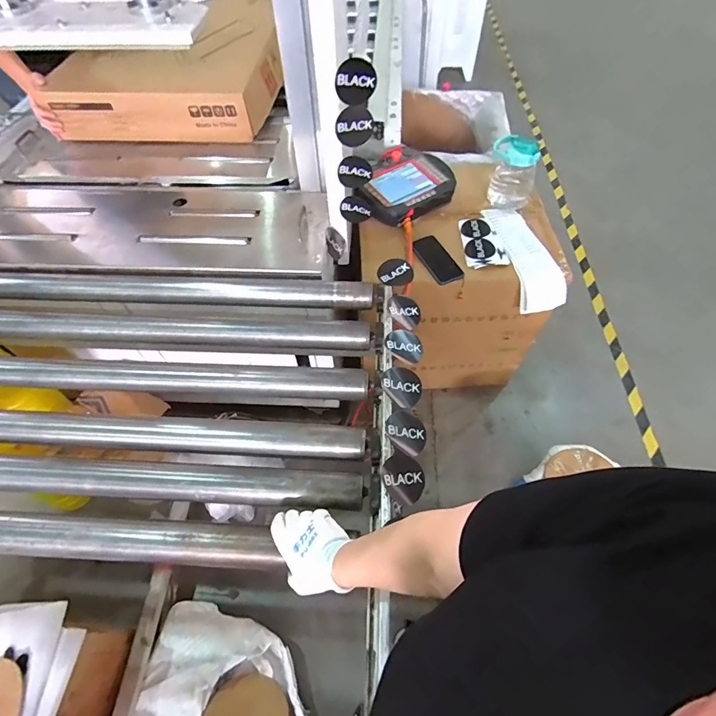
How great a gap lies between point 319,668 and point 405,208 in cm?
126.8

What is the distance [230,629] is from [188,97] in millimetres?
1394

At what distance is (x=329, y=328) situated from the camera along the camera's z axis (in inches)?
31.36

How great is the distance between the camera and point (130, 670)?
0.984 m

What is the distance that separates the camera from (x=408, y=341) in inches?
30.85

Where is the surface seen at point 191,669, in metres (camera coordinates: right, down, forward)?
(-0.410, 0.767, 0.993)

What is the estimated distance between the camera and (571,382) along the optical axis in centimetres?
153.8

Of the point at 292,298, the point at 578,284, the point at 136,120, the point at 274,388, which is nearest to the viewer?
the point at 274,388

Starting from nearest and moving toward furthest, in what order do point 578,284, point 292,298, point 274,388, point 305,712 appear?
point 274,388
point 292,298
point 305,712
point 578,284

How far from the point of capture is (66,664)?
811 mm

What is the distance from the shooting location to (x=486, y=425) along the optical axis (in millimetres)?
1445

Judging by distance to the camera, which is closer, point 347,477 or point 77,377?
point 347,477

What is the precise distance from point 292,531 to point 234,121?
1067 mm

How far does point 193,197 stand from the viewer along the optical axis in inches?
41.03

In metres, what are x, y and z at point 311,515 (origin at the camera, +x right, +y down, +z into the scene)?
(-0.066, 0.226, 0.579)

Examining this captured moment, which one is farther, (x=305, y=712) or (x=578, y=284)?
(x=578, y=284)

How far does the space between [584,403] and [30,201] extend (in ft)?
6.146

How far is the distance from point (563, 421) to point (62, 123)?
184.2cm

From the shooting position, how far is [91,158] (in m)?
1.183

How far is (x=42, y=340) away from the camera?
2.732 feet

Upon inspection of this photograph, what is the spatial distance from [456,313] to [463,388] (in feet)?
1.462

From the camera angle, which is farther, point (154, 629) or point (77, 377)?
point (154, 629)

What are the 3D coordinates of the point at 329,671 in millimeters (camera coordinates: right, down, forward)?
(-79, 857, 1104)
